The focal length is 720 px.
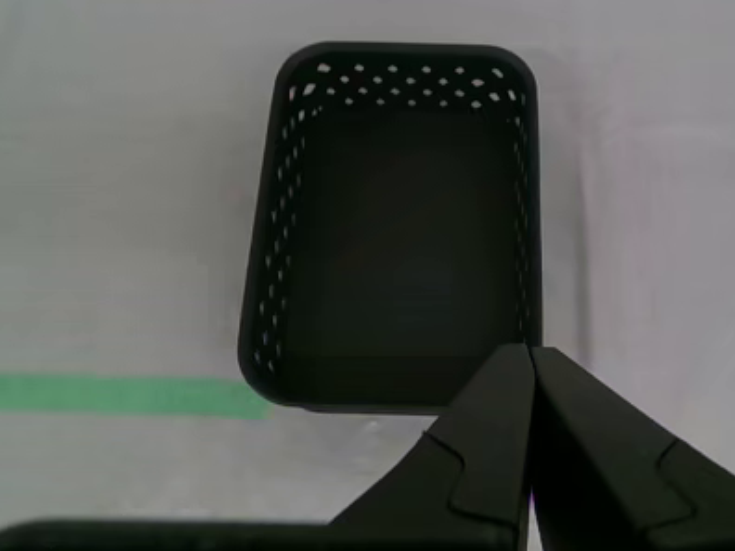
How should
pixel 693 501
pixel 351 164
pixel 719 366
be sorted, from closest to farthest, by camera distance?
pixel 693 501
pixel 719 366
pixel 351 164

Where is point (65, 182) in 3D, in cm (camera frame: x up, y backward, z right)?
(5.4, -43.6, -17.1)

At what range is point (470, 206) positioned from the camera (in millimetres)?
401

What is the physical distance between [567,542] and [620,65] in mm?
400

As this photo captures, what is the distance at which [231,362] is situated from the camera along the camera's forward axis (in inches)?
15.30

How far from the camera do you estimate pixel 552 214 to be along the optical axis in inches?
15.54

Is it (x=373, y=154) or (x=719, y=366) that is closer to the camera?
(x=719, y=366)

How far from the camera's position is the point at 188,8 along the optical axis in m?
0.469

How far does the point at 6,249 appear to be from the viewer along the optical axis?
425 millimetres

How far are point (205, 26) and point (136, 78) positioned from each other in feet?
0.175

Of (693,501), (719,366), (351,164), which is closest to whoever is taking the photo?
(693,501)

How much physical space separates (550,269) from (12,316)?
11.38 inches

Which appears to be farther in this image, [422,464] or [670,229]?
[670,229]

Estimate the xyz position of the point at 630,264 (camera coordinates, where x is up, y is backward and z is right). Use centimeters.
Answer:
(0.6, -38.0, 14.3)

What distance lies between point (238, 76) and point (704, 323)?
1.007 feet

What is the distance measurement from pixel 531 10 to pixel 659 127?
4.41 inches

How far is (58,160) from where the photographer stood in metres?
0.441

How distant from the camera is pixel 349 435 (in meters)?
0.368

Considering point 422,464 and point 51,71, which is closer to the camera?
point 422,464

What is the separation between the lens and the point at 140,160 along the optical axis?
436mm

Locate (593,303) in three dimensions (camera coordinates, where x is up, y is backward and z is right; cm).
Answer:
(-1.5, -37.5, 12.1)

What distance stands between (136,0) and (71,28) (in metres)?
0.043

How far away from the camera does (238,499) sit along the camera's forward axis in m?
0.365
